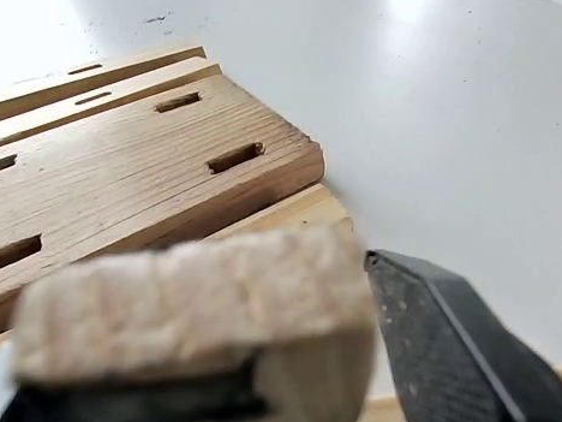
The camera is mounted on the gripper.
Depth to the crossbar at (x=197, y=316), please.
Answer:
58 mm
Tell me how far into the scene point (x=84, y=338) sits, measured from the camera.
Answer:
57 mm
For the log: distance between point (x=369, y=224) and the crossbar at (x=197, y=316)?
Answer:
166 mm
Of point (x=28, y=215) and point (x=507, y=168), which has the smaller depth?
Answer:
point (x=28, y=215)
Given point (x=369, y=224) and point (x=506, y=137), return the one farther from the camera.
Answer:
point (x=506, y=137)
depth from camera for point (x=149, y=155)
Answer:
226 mm
